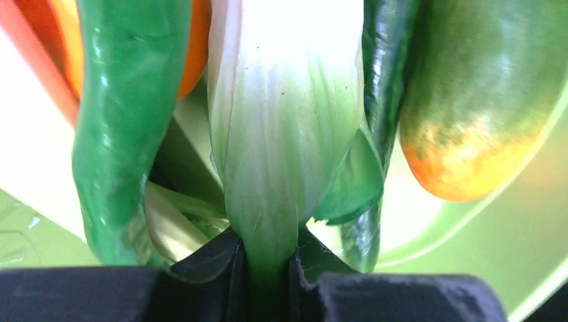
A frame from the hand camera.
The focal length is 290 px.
**Where along the depth axis is the surface at 307,96, counting from the camera (cm)?**
8.2 centimetres

**Find the distance between the surface at 461,208 and the camera. Give it in cm.**
20.0 centimetres

**How much farther from the camera is the surface at 56,261 than the surface at 39,125 (cm)?**
7.2 centimetres

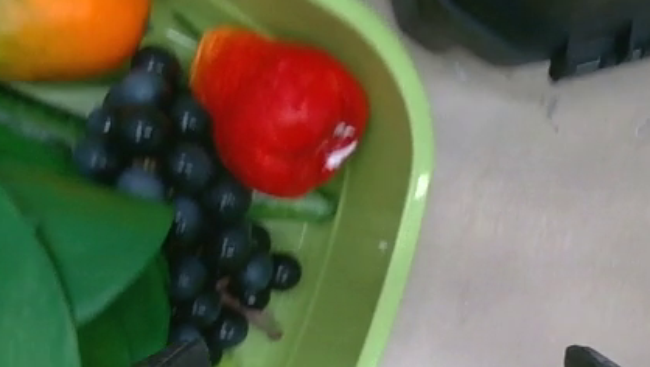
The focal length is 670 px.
**Where along the depth axis is the surface at 568,174, counting from the camera (cm)?**
34.3 centimetres

**Find the distance between the surface at 11,265 and the camera. Give it in cm.**
19.1 centimetres

**How much farther from the camera is the surface at 232,355 than the surface at 274,97 (cm)?**
6.2 centimetres

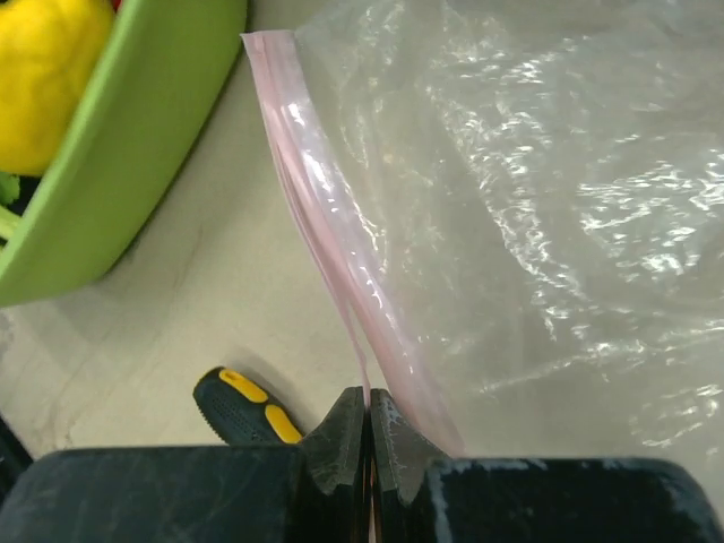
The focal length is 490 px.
**Where along the depth axis is the surface at 546,303, counting from the camera (cm)?**
19.5 centimetres

**Find the distance between the surface at 717,444 and the camera. Give it in cm.**
16.6 centimetres

**How much farther from the camera is the surface at 213,87 than the surface at 125,23 (cm)?**
6.1 centimetres

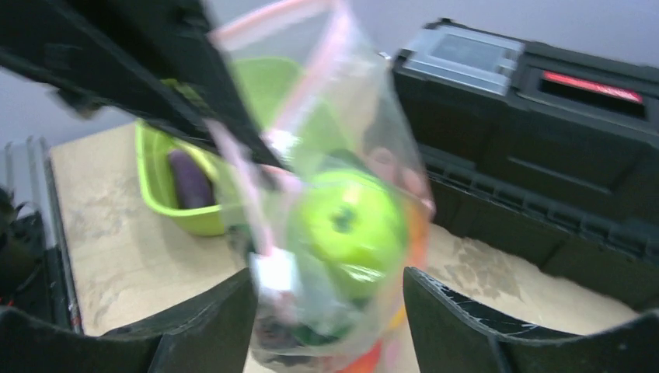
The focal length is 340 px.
**Where along the depth axis is the surface at 468,88, counting from the camera (cm)?**
33.4 centimetres

**Find the distance between the surface at 217,322 and the camera. Give it in cm.**
9.0 centimetres

**How much farther from the camera is the surface at 618,33 than the surface at 438,349 (cm)?**
35.6 centimetres

